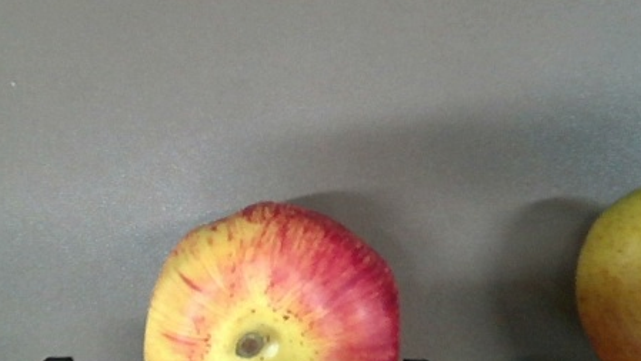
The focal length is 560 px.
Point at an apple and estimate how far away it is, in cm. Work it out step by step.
Position in the image: (271, 360)
Opposite edges: (144, 341), (399, 341)
Size in the image = 399 − 144 = 255 px
Physical size ≈ 6.3 cm
Depth = focal length × physical size / size in the image = 560 × 6.3 / 255 = 13.8 cm
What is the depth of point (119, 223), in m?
0.204
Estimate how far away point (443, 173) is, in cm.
18.8
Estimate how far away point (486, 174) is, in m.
0.185
